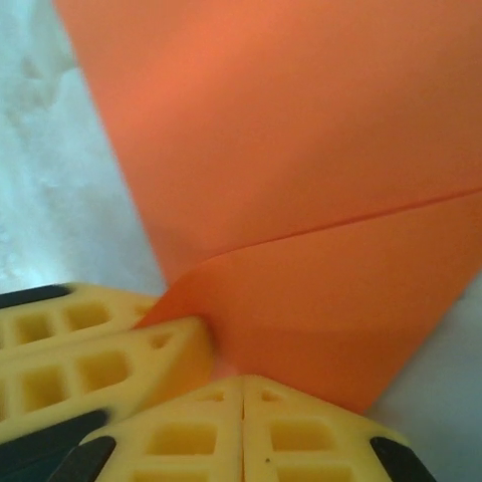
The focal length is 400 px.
Operator: Lateral offset, tool tip to the orange paper located at (x=330, y=160)?
Robot: Roughly 1.4 cm right for the orange paper located at (x=330, y=160).
Operator: Along the gripper's own up/down axis, how far is the orange paper located at (x=330, y=160) from the gripper's pointing line?
Robot: 5.6 cm up in the tool frame.
Operator: What distance is the orange paper located at (x=330, y=160) from the camera at?
Robot: I'd estimate 6.7 cm.
